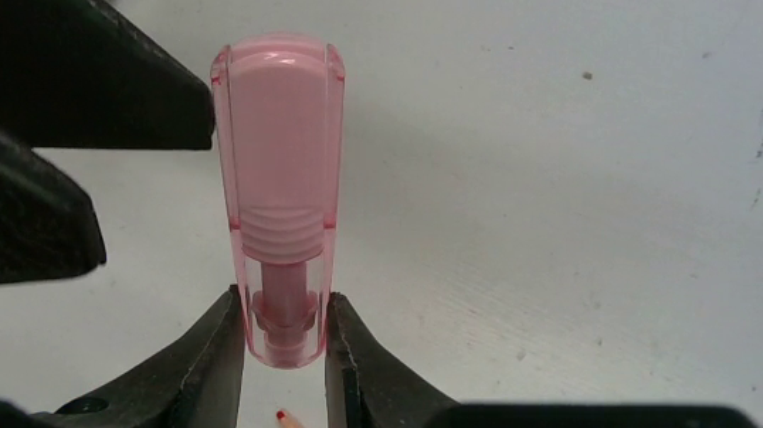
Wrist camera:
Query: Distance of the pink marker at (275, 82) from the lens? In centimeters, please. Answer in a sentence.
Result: From where the picture was taken, the pink marker at (275, 82) is about 10.8 cm away.
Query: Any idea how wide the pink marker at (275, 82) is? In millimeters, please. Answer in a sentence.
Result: For the pink marker at (275, 82), the width is 25 mm.
